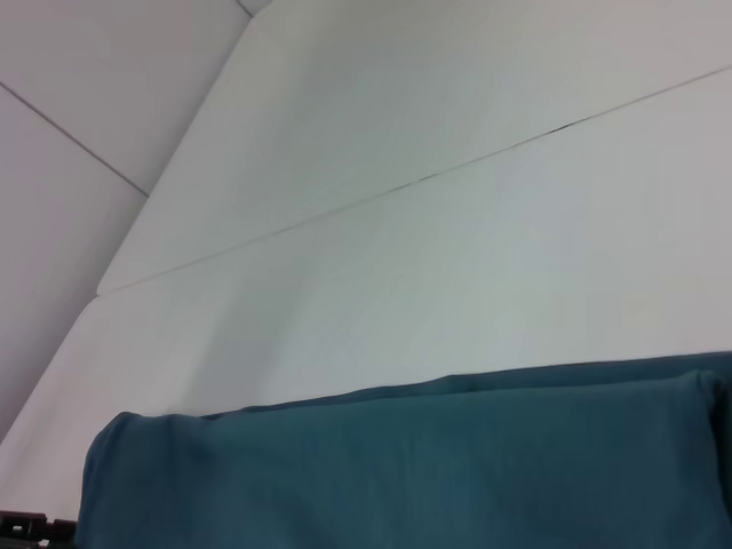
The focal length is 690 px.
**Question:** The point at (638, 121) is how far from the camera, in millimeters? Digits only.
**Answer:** 408

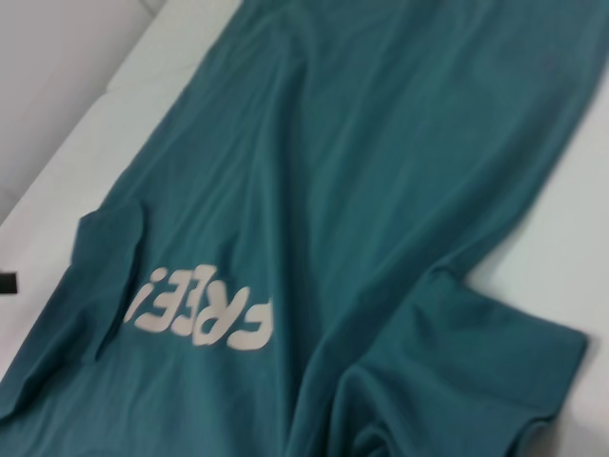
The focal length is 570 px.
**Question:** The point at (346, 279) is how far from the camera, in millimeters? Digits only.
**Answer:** 342

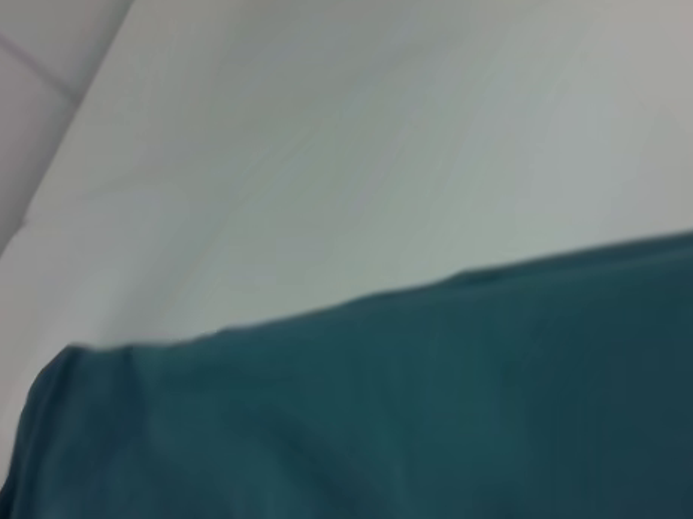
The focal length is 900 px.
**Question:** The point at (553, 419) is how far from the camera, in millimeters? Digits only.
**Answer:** 315

